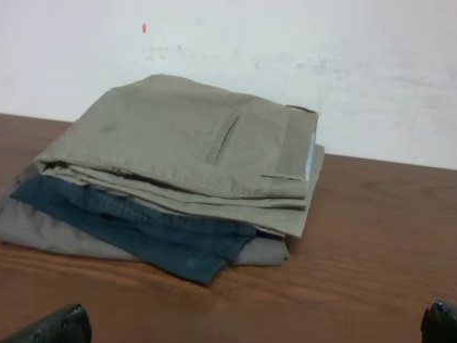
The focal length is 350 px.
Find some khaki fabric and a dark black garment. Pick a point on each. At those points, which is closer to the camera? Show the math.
Khaki fabric: pixel (213, 144), depth: about 42.0 cm
Dark black garment: pixel (186, 244), depth: about 33.7 cm
Comparison: 33.7 < 42.0
Closer: dark black garment
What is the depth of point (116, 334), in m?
0.273
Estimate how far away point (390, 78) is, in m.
0.550
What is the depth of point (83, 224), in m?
0.339
